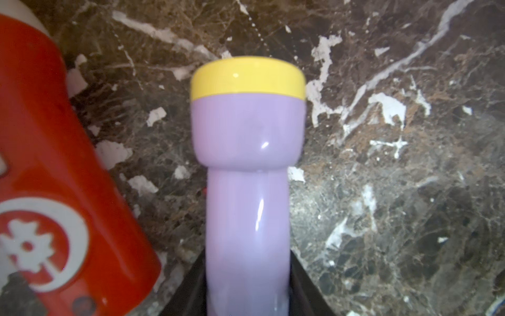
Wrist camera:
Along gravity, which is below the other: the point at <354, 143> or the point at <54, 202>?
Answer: The point at <354, 143> is lower.
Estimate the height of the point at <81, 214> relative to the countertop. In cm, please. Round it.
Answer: It's 3cm up.
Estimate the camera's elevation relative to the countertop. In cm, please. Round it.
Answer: It's 10cm up.
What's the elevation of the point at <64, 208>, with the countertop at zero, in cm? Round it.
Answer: It's 3cm up.
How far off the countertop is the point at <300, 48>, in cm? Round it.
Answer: It's 0cm up.
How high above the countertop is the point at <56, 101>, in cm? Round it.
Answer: Its height is 2cm.
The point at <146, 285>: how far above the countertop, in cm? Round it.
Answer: Its height is 2cm.
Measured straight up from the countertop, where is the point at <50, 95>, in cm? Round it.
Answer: Its height is 2cm.
